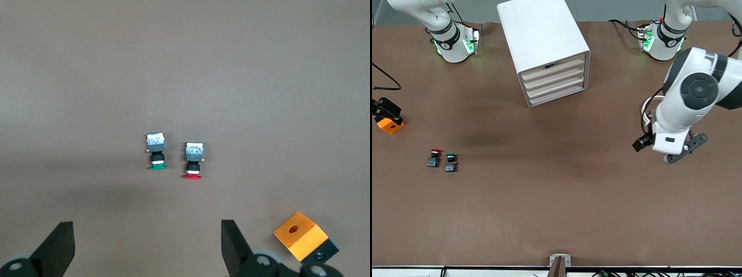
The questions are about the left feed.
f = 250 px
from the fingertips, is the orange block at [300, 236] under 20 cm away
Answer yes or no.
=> no
